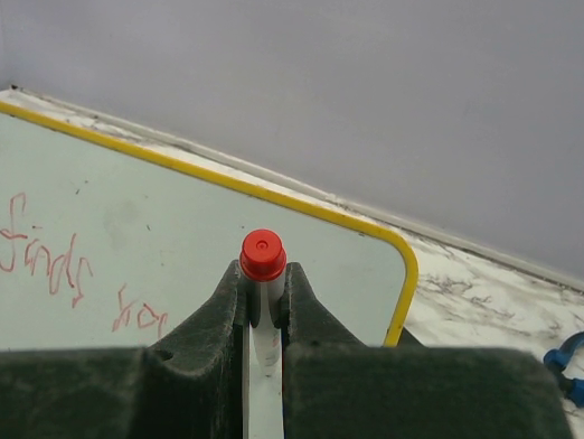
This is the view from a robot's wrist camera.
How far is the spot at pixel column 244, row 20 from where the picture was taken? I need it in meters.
about 0.605 m

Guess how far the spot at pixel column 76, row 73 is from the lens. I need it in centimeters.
about 72.9 cm

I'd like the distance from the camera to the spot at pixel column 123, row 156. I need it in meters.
about 0.228 m

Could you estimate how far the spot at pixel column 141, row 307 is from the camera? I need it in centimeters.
about 22.2 cm

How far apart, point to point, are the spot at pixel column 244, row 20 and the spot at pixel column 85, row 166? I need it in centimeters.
about 45.0 cm

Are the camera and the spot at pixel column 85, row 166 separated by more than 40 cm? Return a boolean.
false

